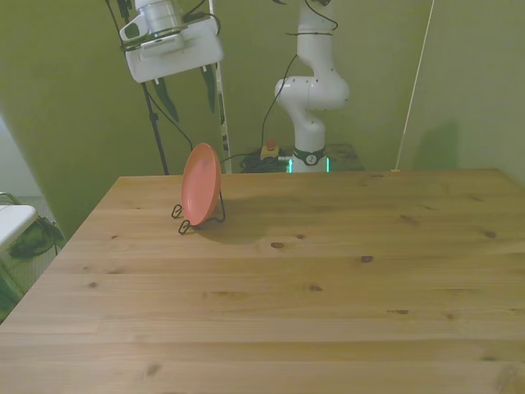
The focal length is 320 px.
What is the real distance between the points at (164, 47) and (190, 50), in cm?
5.5
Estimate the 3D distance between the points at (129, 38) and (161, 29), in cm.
7.4
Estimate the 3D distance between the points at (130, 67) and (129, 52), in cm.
2.9
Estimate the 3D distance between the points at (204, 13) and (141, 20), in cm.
12.1
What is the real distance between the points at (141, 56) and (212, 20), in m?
0.164
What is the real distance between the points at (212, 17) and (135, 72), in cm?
19.6
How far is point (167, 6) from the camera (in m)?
0.597
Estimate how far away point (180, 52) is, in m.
0.648
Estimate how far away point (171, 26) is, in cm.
61.0
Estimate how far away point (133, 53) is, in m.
0.652
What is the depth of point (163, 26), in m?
0.606
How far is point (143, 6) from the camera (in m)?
0.592
